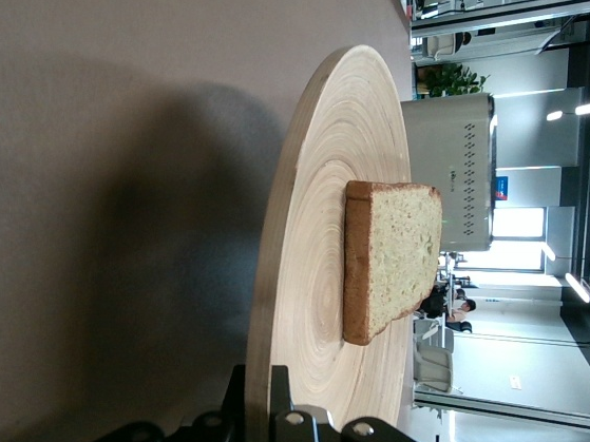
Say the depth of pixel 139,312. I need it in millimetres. 170 millimetres.
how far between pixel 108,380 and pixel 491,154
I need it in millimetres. 593 millimetres.
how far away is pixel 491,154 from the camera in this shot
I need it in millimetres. 600 millimetres.
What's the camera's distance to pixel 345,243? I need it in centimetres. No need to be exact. 26 centimetres.
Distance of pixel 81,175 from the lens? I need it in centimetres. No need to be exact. 14 centimetres.
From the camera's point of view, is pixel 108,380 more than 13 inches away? No.
